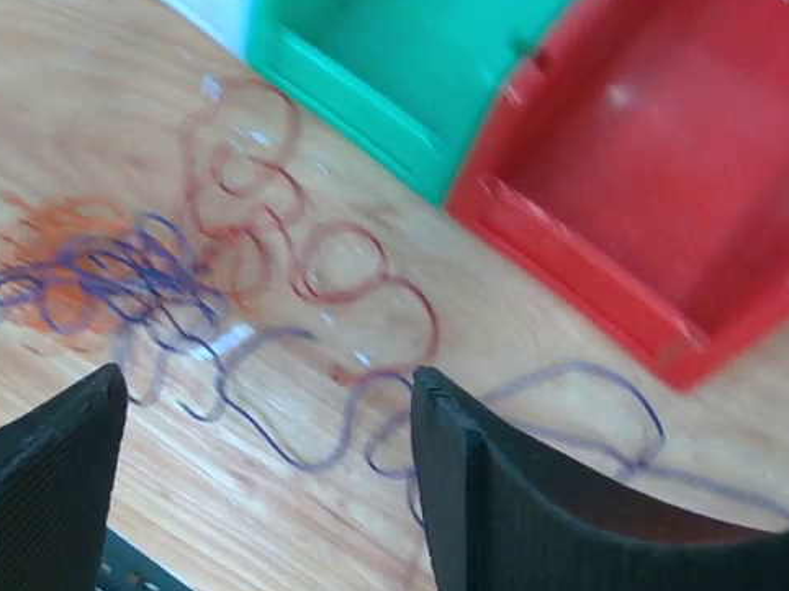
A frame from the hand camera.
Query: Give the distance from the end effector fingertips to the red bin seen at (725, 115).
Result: around 10.2 inches
